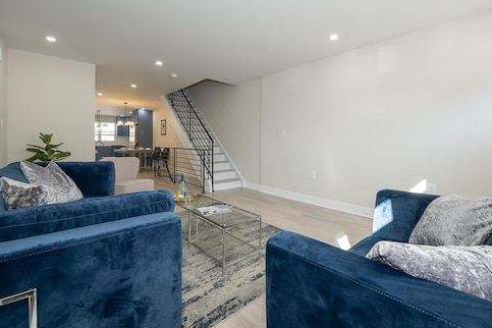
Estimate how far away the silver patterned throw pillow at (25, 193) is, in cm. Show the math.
Opposite edges: (0, 190), (57, 201)
Actual span ≈ 35.1 cm
Span in the image = √((57 − 0)² + (201 − 190)²) = 58 px
Focal length ≈ 230 px
Distance from the camera = focal length × actual span / span in the image = 230 × 35.1 / 58 = 139.2 cm
